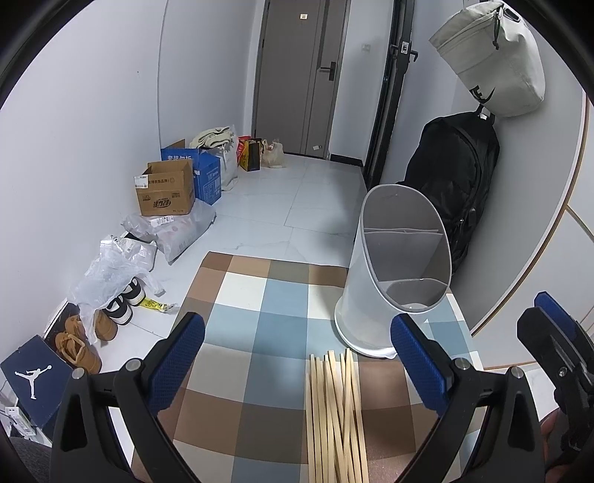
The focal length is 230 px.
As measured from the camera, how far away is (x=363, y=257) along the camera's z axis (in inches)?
7.85

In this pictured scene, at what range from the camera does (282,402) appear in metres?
0.203

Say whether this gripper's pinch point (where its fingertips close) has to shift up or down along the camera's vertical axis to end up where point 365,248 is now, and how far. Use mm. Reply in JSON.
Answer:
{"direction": "up", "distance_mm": 39}

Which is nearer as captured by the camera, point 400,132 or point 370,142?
point 400,132

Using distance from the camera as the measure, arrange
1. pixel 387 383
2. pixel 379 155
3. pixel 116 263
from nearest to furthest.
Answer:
pixel 387 383 < pixel 116 263 < pixel 379 155

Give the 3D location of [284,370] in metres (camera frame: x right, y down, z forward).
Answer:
(-0.014, 0.132, 0.234)

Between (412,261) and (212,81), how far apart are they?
1821 millimetres

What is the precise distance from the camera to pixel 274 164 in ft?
6.257

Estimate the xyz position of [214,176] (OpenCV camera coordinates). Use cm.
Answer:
(-47.9, -45.0, 123.4)

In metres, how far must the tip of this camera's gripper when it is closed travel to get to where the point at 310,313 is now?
0.179

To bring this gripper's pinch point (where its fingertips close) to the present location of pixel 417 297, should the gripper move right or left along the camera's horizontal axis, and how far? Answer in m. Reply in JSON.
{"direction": "right", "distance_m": 0.125}

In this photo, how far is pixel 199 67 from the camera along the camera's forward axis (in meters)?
1.043

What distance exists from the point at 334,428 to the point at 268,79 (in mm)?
2620

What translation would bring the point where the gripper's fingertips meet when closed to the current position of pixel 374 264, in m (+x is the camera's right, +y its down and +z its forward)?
(0.083, -0.023, 0.101)

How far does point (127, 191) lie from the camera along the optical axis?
2.755 feet

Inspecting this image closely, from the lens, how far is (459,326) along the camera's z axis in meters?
0.291

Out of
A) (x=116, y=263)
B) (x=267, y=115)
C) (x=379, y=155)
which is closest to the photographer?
(x=116, y=263)

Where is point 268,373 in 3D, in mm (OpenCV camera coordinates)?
(-30, 134, 229)

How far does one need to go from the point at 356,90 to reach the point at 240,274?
7.543 feet

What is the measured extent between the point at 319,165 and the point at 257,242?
4.573 feet

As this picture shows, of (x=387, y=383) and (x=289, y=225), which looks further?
(x=289, y=225)

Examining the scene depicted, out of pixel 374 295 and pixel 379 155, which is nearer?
pixel 374 295

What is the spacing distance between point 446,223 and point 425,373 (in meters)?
0.421

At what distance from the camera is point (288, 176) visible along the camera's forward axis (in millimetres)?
1794

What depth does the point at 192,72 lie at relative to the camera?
100.5 centimetres

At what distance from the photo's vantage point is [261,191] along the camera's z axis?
1.527 m

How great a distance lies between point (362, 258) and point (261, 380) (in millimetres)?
167
